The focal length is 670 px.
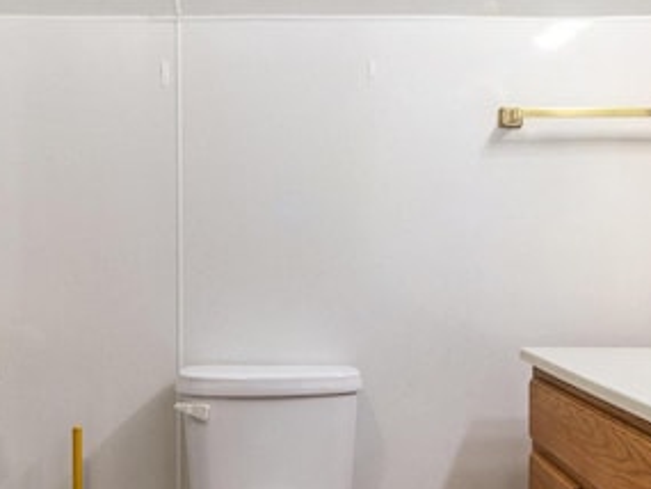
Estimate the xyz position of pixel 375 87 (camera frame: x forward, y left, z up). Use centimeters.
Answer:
(174, -12, 40)

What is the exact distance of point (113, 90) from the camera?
1.69 m

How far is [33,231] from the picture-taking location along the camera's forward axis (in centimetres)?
166

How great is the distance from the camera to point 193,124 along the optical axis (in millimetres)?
1701

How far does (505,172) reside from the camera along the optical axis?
1.75 m

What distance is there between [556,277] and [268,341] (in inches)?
29.7

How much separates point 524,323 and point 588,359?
332 millimetres

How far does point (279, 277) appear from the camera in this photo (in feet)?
5.59

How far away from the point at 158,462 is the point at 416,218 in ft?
2.99

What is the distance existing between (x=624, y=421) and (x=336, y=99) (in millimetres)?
1005

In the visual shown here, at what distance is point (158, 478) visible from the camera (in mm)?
1667

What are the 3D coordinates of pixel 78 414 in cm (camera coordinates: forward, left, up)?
(165, 63, -44)

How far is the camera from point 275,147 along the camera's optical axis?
1715 mm

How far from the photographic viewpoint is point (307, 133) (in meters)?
1.72

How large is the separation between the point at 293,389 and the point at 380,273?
39 cm

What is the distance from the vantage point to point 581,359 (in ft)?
4.66

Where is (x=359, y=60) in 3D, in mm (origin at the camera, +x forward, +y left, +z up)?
(1737, -81, 466)

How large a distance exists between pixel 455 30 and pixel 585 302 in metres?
0.77
